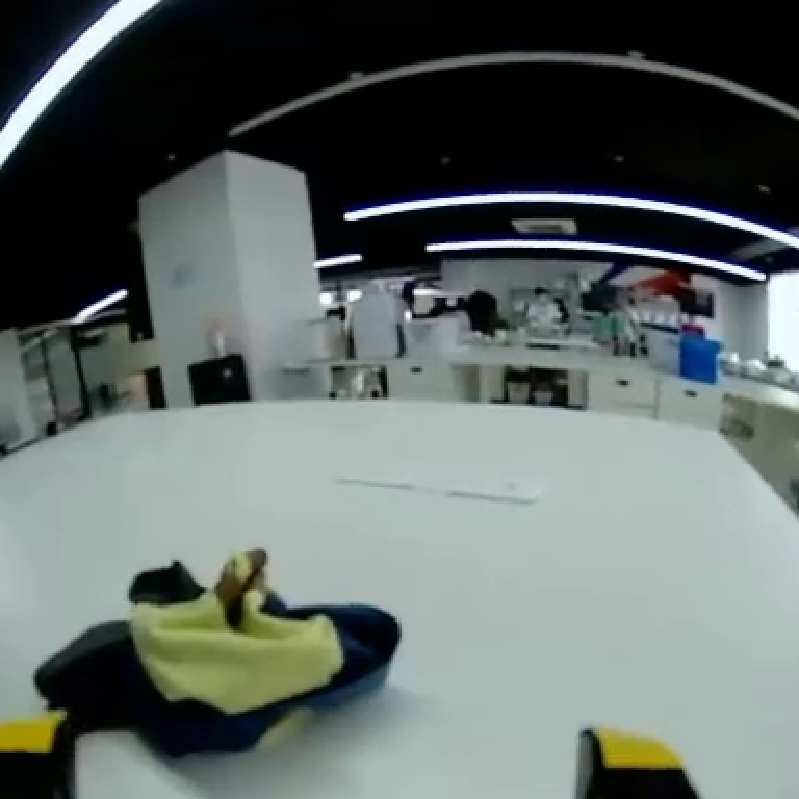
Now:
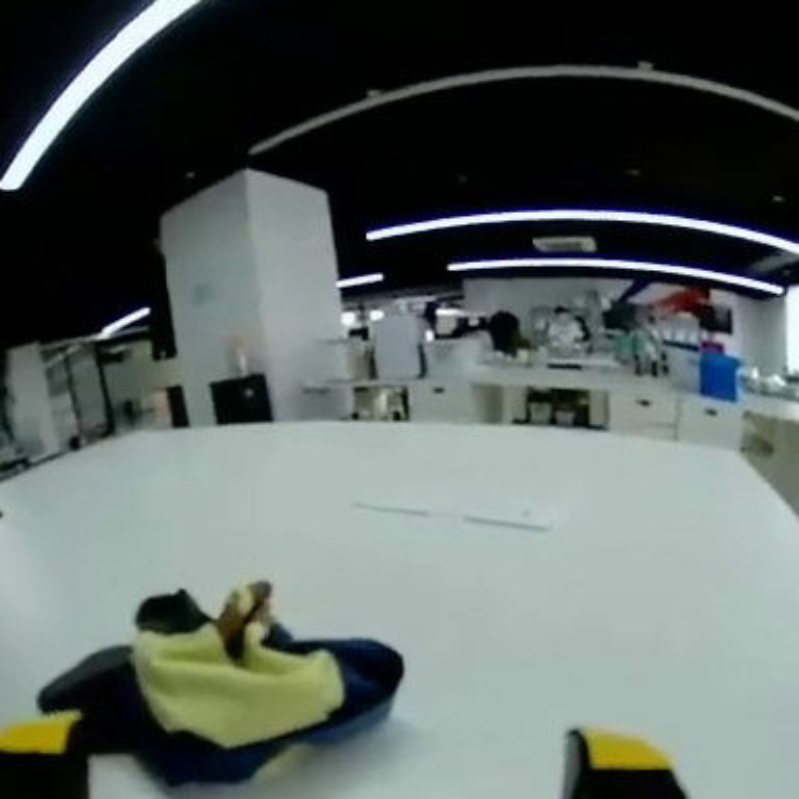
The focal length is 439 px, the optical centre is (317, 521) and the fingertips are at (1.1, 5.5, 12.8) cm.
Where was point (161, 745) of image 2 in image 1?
[162, 717]
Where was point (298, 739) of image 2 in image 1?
[300, 704]
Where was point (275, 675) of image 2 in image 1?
[276, 639]
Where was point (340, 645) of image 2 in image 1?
[338, 611]
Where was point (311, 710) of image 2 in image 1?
[313, 674]
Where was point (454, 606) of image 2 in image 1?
[443, 576]
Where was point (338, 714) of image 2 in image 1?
[338, 678]
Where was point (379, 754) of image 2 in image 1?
[378, 719]
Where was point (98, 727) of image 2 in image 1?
[97, 702]
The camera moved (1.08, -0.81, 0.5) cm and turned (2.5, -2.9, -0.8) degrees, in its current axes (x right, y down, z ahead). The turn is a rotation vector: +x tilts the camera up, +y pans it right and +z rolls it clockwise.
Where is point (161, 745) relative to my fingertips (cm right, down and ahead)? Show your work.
In image 1: (162, 717)
Lens distortion: too large to triangulate
Depth by eye ≈ 24.1 cm
Right of the camera ≈ -10.0 cm
Down from the camera ≈ 14.4 cm
Offset = (right, down, depth) − fingertips = (-10.0, 14.4, 24.1) − (1.1, 5.5, 12.8) = (-11.1, 8.9, 11.3) cm
Is that point where the fingertips would close? no
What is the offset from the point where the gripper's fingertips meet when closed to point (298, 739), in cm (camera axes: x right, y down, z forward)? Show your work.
In image 1: (300, 704)
Lens distortion: large, but it mostly cancels out here
With the camera's turn undone = (300, 704) rotated by (-2.5, 2.9, 0.8) degrees = (319, 727)
Parallax in x = 319 − 298 = 21 px
Pixels from centre = 319 − 317 = 2 px
Depth = (focal length × move right − pixels from centre × move ahead) ÷ parallax = (439 × 1.08 − 2 × 0.5) ÷ 21 = (474.12 − 1) ÷ 21 = 473.12 ÷ 21 = 22.5 cm
Right of the camera ≈ -1.1 cm
Down from the camera ≈ 12.3 cm
Offset = (right, down, depth) − fingertips = (-1.1, 12.3, 22.5) − (1.1, 5.5, 12.8) = (-2.2, 6.8, 9.7) cm
Is that point where the fingertips would close? no
